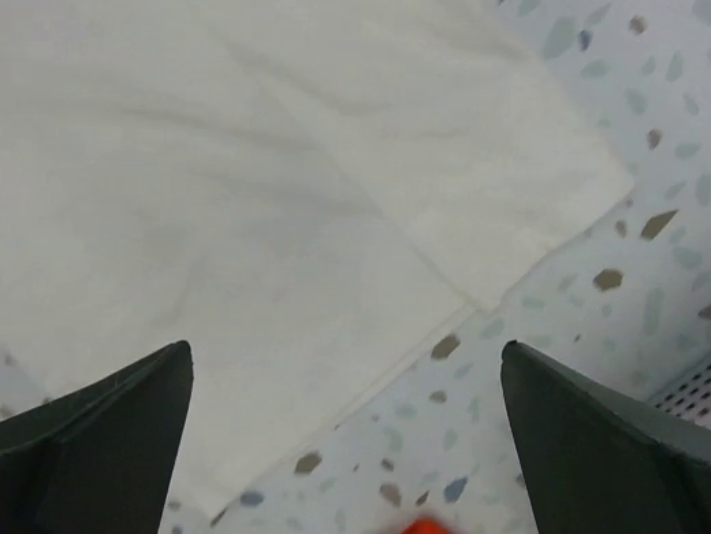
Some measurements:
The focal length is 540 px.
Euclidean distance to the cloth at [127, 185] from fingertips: 9 inches
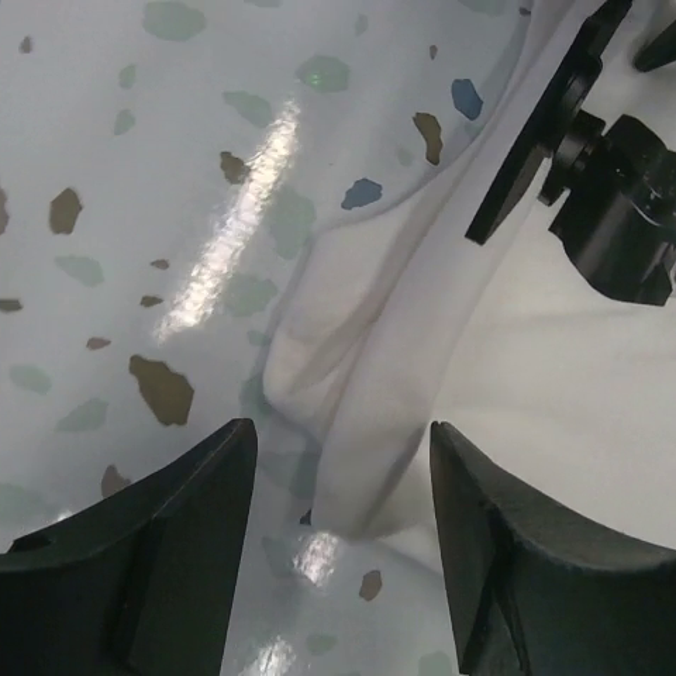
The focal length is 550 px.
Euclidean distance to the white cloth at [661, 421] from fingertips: 5 inches
